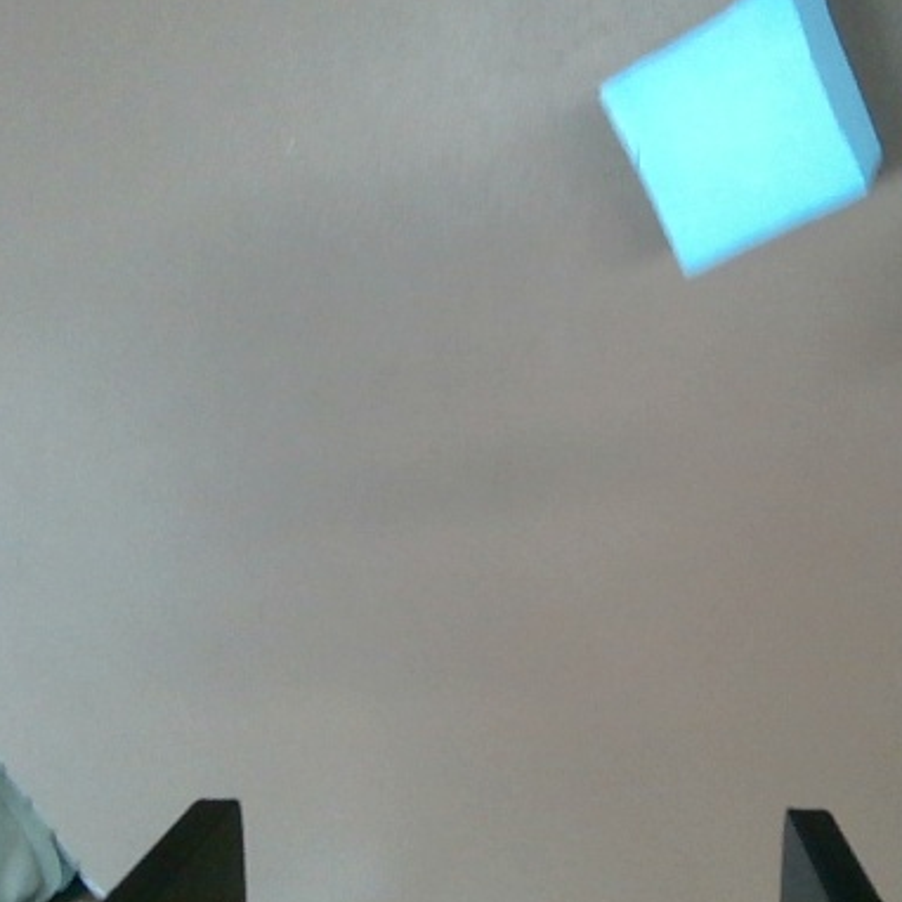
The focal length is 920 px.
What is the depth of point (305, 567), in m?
0.501
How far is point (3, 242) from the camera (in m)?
0.460
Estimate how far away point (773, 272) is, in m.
0.337
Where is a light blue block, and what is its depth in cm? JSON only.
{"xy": [744, 131], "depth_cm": 26.5}
